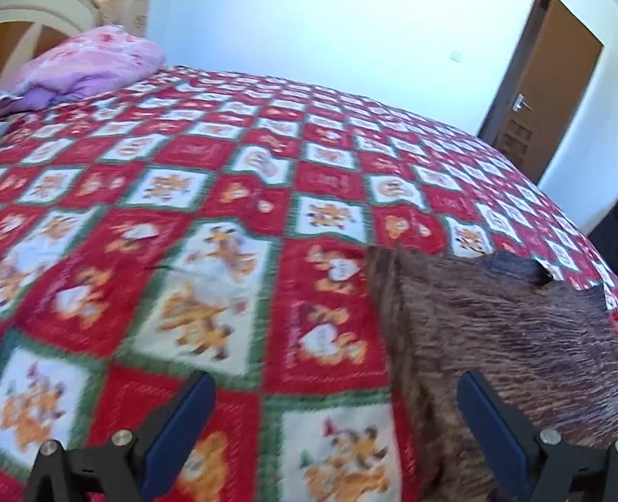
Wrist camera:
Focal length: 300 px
Query: From where the camera stands, is the garment seen at 507,346 or the door seen at 546,89 closer?
[1] the garment [2] the door
Result: 1
Query: At what distance from the camera does the bed seen at 195,228 appear?
[1] 137 mm [2] 259 mm [3] 72 mm
Result: 2
Query: Let me know the depth of the bedspread seen at 195,257.
[1] 229 mm [2] 147 mm
Result: 1
Query: How far away does the spot at 292,475 sit from the point where this was shot?
[1] 125 mm [2] 77 mm [3] 29 mm [4] 48 mm
Result: 1
